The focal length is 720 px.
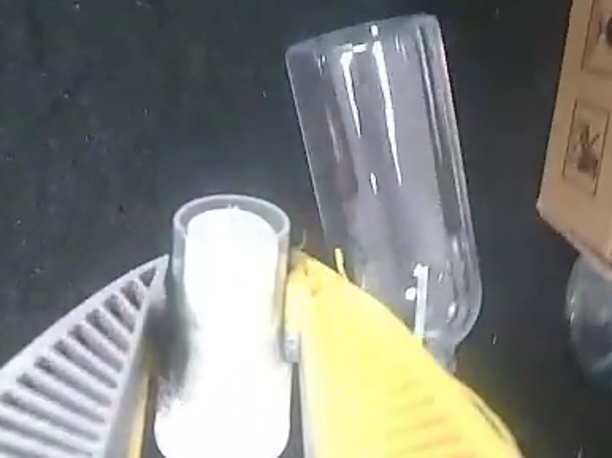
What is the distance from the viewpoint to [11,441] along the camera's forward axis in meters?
0.09

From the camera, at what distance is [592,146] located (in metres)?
0.21

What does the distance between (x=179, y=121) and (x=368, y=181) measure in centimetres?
7.0

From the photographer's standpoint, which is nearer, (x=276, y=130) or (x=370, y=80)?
(x=370, y=80)

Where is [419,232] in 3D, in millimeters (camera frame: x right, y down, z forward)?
(32, 1, 209)

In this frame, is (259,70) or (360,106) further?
(259,70)

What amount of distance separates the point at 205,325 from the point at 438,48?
4.49 inches

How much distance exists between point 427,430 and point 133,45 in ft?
0.56

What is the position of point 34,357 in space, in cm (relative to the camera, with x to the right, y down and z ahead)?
(-3.9, 1.8, 10.3)

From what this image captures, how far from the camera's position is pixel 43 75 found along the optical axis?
0.23 meters

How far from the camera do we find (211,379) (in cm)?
12.8

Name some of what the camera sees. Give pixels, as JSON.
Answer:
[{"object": "clear uncapped bottle", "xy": [386, 170]}]

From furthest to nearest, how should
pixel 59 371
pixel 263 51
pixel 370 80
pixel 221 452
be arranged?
1. pixel 263 51
2. pixel 370 80
3. pixel 221 452
4. pixel 59 371

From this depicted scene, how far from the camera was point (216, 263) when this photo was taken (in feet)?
0.40

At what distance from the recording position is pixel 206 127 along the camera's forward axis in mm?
234

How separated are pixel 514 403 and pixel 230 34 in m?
0.16

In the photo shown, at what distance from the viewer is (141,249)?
246 millimetres

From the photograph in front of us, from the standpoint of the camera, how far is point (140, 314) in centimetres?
11.8
